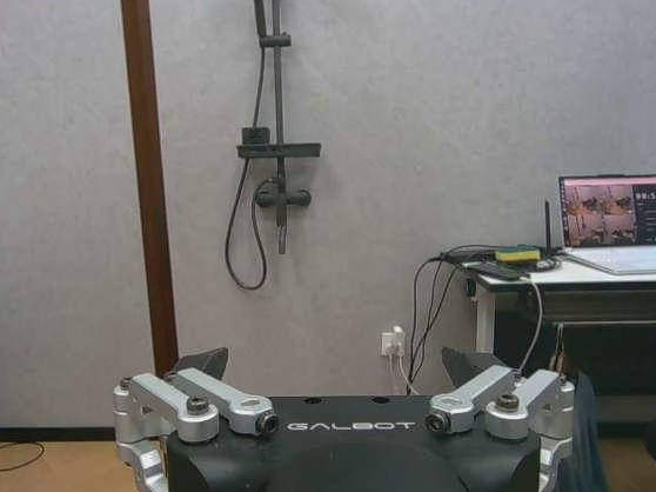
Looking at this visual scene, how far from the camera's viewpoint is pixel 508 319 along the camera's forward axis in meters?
1.247

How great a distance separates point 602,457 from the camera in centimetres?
143.6

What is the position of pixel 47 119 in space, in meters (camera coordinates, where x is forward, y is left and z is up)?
(1.298, 0.936, 0.423)

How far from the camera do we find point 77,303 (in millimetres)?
1378

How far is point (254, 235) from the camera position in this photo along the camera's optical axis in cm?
137.9

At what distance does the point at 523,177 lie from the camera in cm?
138.8

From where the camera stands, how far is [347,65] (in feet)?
4.331

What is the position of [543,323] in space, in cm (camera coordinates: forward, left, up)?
(105.7, -53.5, -19.2)

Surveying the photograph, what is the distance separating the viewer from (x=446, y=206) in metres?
1.392

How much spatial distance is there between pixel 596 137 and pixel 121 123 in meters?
1.554

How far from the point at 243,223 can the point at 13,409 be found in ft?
3.619

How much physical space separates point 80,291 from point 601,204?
169.7 cm

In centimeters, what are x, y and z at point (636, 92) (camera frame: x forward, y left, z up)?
(136.9, -98.2, 49.0)

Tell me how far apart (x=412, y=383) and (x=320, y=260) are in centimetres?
54.1

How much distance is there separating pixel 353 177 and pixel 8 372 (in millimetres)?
1415

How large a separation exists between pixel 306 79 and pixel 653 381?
4.502ft

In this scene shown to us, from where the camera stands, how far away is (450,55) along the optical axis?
4.358 feet

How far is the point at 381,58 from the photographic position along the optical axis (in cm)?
132.1
